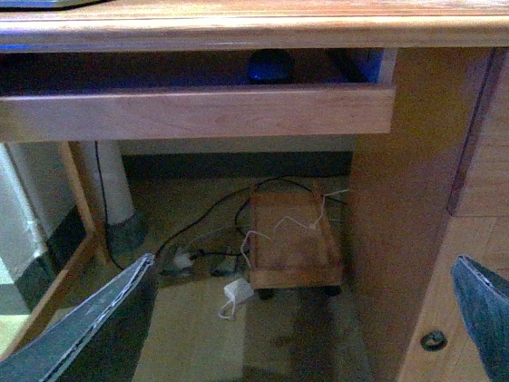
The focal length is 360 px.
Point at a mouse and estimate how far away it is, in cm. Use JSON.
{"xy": [270, 66], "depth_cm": 35.2}
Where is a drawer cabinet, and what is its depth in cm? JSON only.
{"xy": [499, 193], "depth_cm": 41.6}
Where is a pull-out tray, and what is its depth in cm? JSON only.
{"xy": [191, 112], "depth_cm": 34.3}
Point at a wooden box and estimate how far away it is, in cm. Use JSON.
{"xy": [292, 239], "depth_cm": 109.8}
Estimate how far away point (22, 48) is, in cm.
32.3
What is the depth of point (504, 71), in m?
0.339
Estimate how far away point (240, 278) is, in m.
1.057
